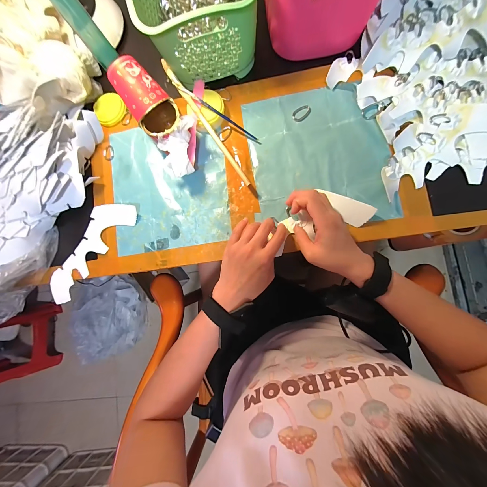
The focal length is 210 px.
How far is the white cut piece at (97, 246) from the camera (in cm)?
40.4
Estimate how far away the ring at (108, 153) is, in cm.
41.6
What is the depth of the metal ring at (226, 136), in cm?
39.1
